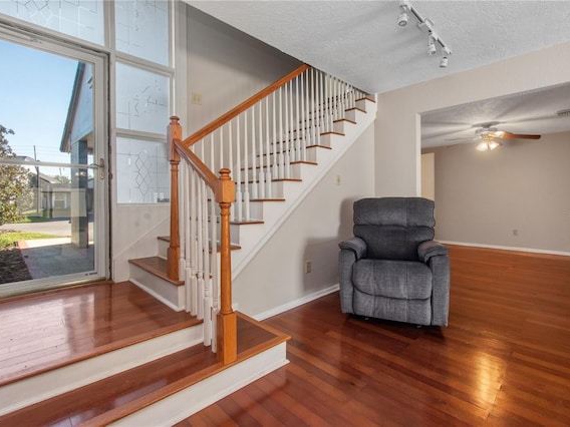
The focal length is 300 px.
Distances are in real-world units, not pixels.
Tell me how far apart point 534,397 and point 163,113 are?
349 cm

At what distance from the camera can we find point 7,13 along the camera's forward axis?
2198 millimetres

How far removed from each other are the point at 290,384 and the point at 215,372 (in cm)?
45

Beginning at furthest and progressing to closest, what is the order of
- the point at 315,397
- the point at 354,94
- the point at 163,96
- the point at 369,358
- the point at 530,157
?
the point at 530,157 → the point at 354,94 → the point at 163,96 → the point at 369,358 → the point at 315,397

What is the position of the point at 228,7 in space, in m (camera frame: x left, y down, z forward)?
(0.37, -1.34, 1.94)

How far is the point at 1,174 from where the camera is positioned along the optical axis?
7.30 ft

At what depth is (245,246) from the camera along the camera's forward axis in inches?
92.8

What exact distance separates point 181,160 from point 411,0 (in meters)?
1.83

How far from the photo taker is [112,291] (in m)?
2.41

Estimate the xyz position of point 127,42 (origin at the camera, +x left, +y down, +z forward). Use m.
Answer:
(1.46, -1.58, 2.76)

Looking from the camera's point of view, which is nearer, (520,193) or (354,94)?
(354,94)

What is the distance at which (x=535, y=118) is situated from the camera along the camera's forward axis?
4.49 metres

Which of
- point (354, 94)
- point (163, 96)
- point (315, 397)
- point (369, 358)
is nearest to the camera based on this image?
point (315, 397)

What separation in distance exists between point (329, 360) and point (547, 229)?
5758 mm

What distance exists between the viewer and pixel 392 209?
299 cm

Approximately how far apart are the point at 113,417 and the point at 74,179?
81.0 inches

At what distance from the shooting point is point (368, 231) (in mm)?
3005

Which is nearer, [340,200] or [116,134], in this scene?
[116,134]

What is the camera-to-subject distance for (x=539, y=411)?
1469 millimetres

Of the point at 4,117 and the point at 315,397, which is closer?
the point at 315,397

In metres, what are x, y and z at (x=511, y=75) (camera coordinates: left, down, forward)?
(-2.06, -1.26, 2.76)

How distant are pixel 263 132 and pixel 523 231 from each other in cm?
533

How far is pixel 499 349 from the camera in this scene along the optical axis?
207cm
